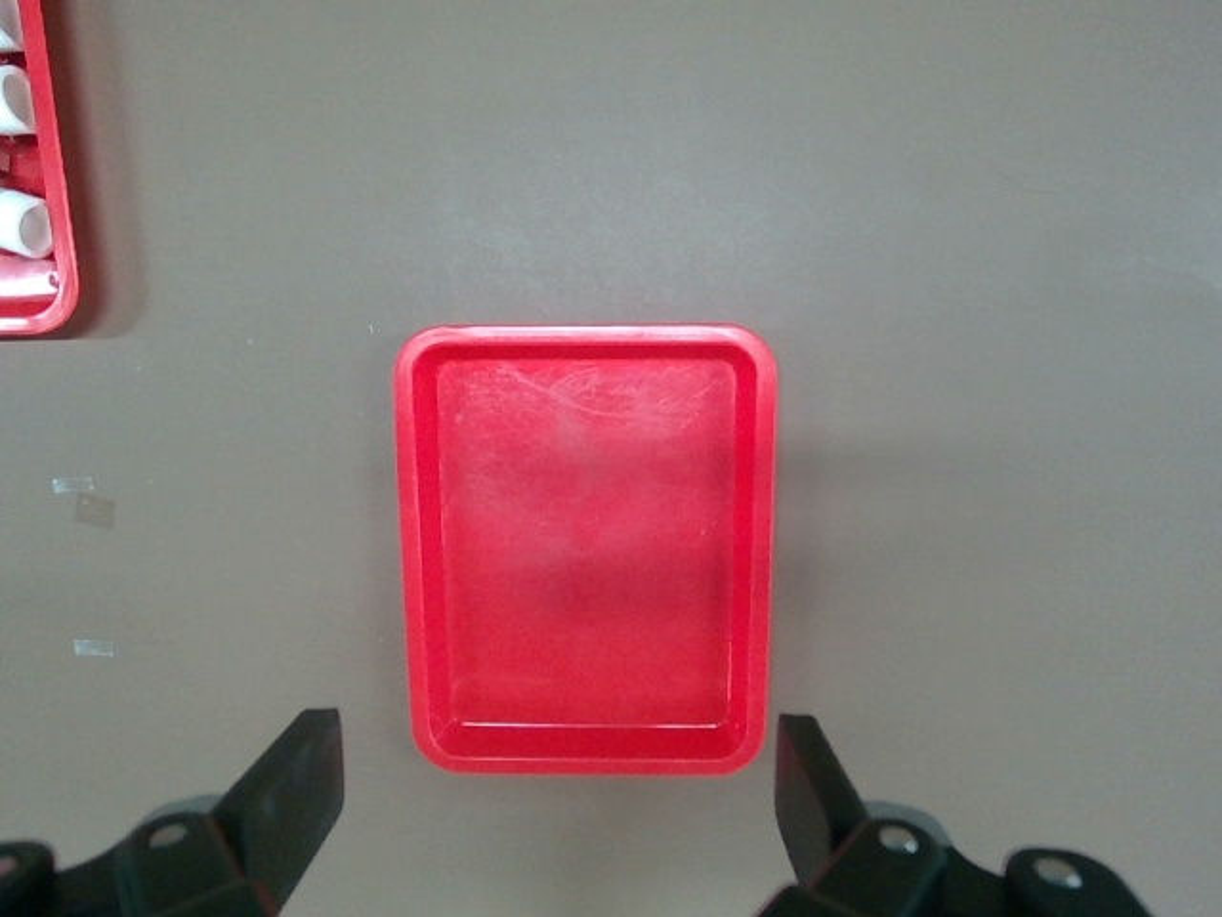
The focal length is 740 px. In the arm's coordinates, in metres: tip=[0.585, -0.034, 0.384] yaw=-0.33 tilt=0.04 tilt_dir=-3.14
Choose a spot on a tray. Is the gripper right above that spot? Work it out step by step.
Tray: pixel (587, 467)
Spot straight below the gripper: (614, 474)
Error right in the image ≈ -0.020 m
Error up in the image ≈ 0.006 m
Image right, in the arm's axes = (cos(yaw), sin(yaw)) = (cos(-0.33), sin(-0.33)) = (0.946, -0.324)
Image up, in the arm's axes = (-sin(yaw), cos(yaw)) = (0.324, 0.946)
Move = error right × image right + error up × image up = -0.020 × (0.946, -0.324) + 0.006 × (0.324, 0.946) = (-0.017, 0.012) m
Goal = tip + move = (0.585, -0.034) + (-0.017, 0.012) = (0.568, -0.022) m
Length of the move = √((-0.017)² + 0.012²) = 0.021 m
Lined up (within 0.02 m)? 0.021 ≥ 0.02, so no
